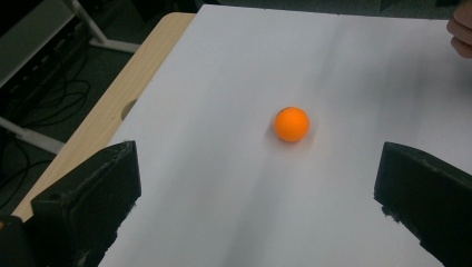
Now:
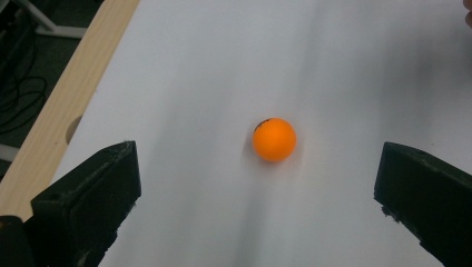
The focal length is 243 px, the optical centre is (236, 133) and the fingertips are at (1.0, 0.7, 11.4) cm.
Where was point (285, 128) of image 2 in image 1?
[301, 115]
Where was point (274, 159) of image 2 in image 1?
[290, 140]
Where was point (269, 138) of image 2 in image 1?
[288, 123]
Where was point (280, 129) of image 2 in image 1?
[297, 116]
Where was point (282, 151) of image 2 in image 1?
[297, 134]
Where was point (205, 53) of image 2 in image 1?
[242, 59]
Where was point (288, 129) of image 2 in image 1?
[304, 117]
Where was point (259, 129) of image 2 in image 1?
[281, 115]
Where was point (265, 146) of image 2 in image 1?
[284, 129]
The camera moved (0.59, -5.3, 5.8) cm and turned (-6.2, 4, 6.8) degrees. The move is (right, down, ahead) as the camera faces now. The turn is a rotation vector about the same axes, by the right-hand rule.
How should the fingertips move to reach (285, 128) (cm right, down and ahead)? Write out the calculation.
Match in image 1: (301, 115)
Lens distortion: small
Without the rotation = (301, 115) rotated by (6.2, -4, -6.8) degrees = (280, 82)
Disparity in y = 82 − 128 = -46 px
Pixels from centre = 82 − 133 = -51 px
Depth = (focal length × move down − pixels from centre × move ahead) / disparity = (243 × (-5.3) − (-51) × 5.8) / (-46) = (-1287.9 − (-295.8)) / (-46) = -992.1 / (-46) = 21.6 cm
Right of the camera = (x − centre x) × depth / focal length = (285 − 236) × 21.6 / 243 = 4.4 cm
Down from the camera = (y − centre y) × depth / focal length = (128 − 133) × 21.6 / 243 = -0.4 cm
Offset = (right, down, depth) − fingertips = (4.4, -0.4, 21.6) − (1.0, 0.7, 11.4) = (3.4, -1.1, 10.2) cm
Between the fingers? no
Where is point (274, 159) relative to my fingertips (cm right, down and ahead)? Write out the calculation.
Match in image 1: (290, 140)
Lens distortion: small
Without the rotation = (290, 140) rotated by (6.2, -4, -6.8) degrees = (272, 108)
Disparity in y = 108 − 159 = -51 px
Pixels from centre = 108 − 133 = -25 px
Depth = (focal length × move down − pixels from centre × move ahead) / disparity = (243 × (-5.3) − (-25) × 5.8) / (-51) = (-1287.9 − (-145)) / (-51) = -1142.9 / (-51) = 22.4 cm
Right of the camera = (x − centre x) × depth / focal length = (274 − 236) × 22.4 / 243 = 3.5 cm
Down from the camera = (y − centre y) × depth / focal length = (159 − 133) × 22.4 / 243 = 2.4 cm
Offset = (right, down, depth) − fingertips = (3.5, 2.4, 22.4) − (1.0, 0.7, 11.4) = (2.5, 1.7, 11.0) cm
Between the fingers? no
